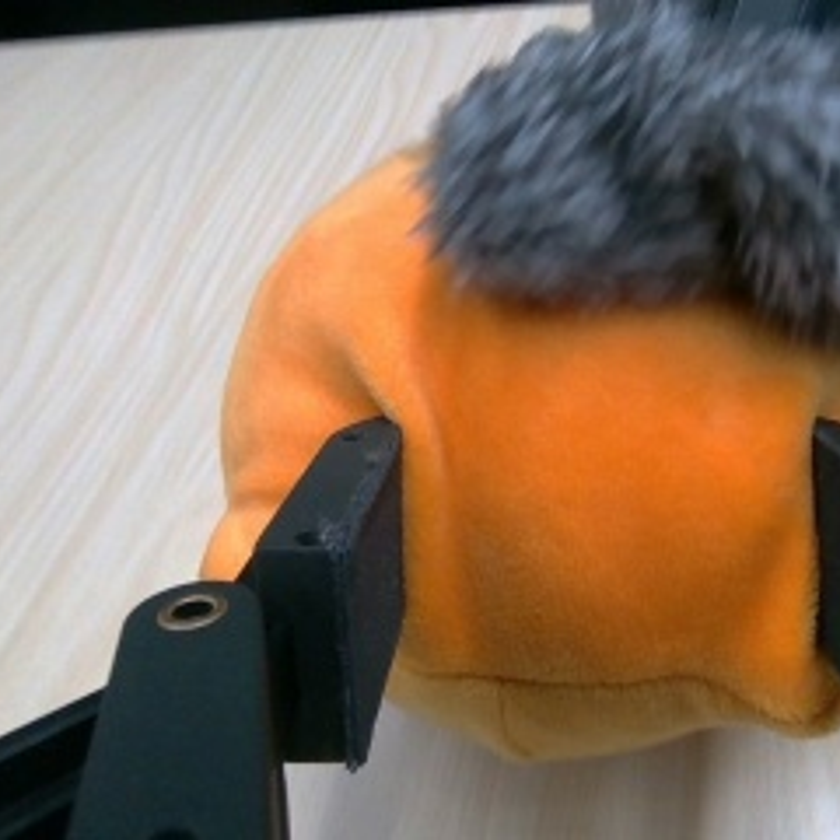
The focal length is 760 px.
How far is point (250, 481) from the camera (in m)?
0.10
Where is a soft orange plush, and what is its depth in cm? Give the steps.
Pixel: (610, 533)
Opposite edges: (238, 352), (813, 618)
Apparent span = √((813 − 238)² + (618 − 352)²) = 634 px
Actual span ≈ 8.6 cm
Depth = focal length × actual span / apparent span = 760 × 8.6 / 634 = 10.3 cm
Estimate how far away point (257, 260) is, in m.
0.30
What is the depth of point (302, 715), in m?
0.07
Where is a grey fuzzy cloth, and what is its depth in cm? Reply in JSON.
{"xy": [708, 208], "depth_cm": 9.1}
